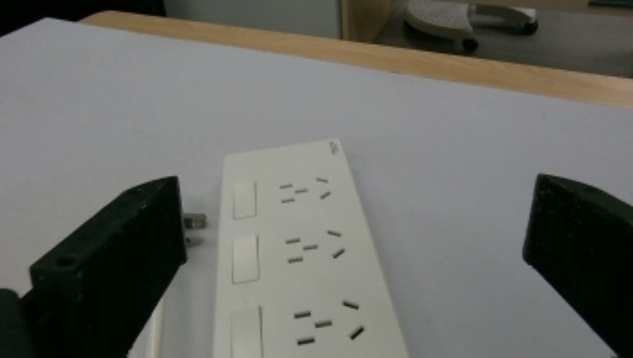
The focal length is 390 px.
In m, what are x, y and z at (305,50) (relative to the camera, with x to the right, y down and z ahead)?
(-0.013, -0.162, 0.484)

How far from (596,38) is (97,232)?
2.174 m

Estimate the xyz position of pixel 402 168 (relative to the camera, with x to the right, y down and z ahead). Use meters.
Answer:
(0.064, -0.008, 0.288)

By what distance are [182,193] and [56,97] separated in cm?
23.6

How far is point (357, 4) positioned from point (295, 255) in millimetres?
1512

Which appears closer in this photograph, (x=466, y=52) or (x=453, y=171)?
(x=453, y=171)

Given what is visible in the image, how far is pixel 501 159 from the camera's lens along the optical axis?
286 millimetres

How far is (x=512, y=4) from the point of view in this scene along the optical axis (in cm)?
122.8

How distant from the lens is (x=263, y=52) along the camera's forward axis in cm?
44.8

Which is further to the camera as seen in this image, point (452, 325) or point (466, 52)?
point (466, 52)

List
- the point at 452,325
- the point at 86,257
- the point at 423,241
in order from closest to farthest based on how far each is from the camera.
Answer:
the point at 86,257
the point at 452,325
the point at 423,241

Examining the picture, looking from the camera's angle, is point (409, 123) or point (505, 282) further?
point (409, 123)

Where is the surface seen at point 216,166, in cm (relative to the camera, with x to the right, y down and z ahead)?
(-7.8, -1.0, 30.6)

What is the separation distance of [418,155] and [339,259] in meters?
0.127

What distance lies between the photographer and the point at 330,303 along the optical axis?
18.7cm

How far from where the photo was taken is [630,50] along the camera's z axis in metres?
1.592

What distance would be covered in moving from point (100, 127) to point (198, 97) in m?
0.093

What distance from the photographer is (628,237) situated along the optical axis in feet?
0.229

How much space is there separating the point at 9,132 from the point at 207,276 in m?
0.280

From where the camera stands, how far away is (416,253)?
233 mm

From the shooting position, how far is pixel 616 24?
1.787 metres

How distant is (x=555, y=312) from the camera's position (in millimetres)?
200

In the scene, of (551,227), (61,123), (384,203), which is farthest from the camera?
(61,123)
